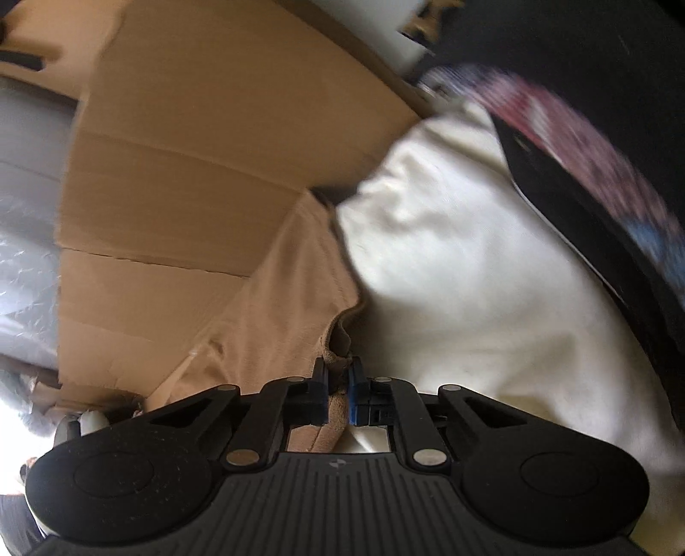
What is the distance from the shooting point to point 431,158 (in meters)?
0.179

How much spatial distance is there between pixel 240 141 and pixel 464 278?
0.572ft

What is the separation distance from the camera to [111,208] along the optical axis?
0.665 feet

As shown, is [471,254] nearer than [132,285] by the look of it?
Yes

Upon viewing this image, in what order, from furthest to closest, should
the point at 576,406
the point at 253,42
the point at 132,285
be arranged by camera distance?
1. the point at 132,285
2. the point at 253,42
3. the point at 576,406

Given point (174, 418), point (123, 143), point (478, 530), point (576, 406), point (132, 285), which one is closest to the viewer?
point (478, 530)

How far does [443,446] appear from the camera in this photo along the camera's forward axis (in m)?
0.058

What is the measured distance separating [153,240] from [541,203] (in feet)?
0.958

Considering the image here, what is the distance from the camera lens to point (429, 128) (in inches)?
7.69

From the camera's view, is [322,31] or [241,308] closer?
[322,31]

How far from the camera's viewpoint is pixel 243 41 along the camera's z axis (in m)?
0.139

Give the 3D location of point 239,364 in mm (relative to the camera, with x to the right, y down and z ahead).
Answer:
(-97, 76, 284)

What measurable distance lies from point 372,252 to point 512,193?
0.311 feet

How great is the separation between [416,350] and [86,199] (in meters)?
0.265

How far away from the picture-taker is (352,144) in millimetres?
230

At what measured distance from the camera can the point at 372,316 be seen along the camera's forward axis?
19.2 centimetres

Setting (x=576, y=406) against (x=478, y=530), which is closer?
(x=478, y=530)

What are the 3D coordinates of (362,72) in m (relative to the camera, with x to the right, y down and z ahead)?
(0.014, -0.142, 0.177)

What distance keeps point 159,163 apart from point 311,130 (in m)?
0.115

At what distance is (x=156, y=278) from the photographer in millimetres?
295

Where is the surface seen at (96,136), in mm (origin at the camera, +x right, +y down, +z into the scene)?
(-167, -101, 150)

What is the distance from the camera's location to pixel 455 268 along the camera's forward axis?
158mm

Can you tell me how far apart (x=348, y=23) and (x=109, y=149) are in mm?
181
